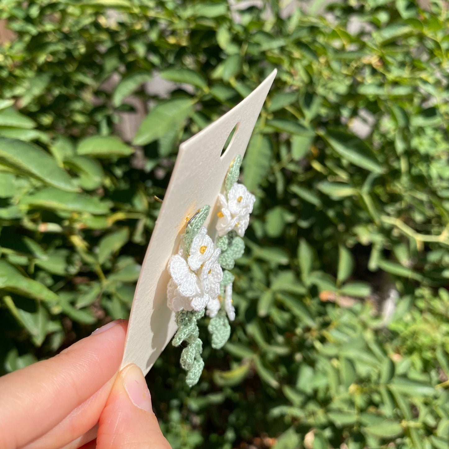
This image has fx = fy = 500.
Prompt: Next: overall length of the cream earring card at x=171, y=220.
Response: 0.108 m

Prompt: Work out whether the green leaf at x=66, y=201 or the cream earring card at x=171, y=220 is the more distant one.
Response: the green leaf

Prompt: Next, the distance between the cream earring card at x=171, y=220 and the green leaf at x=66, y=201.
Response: 0.093 m

